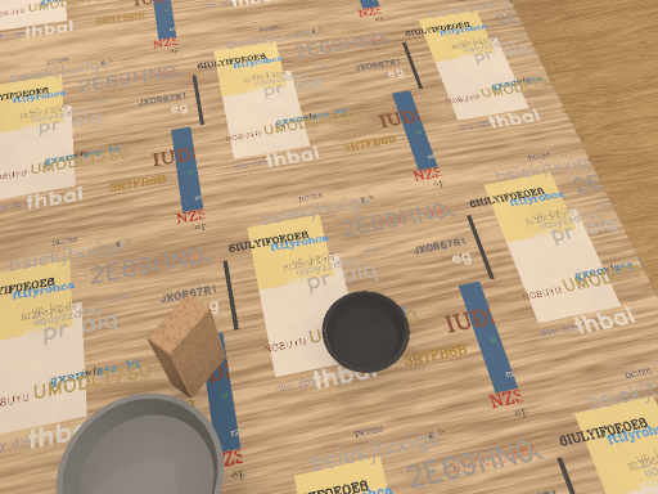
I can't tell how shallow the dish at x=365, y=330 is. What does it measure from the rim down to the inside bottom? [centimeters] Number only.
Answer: 1.3
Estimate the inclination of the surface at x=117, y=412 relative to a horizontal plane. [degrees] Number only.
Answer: 74
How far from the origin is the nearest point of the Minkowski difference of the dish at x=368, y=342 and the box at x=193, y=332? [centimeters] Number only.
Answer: 7.4
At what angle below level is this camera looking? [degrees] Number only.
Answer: 60
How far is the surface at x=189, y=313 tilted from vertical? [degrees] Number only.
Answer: 90
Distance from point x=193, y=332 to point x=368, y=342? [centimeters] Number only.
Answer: 14.4
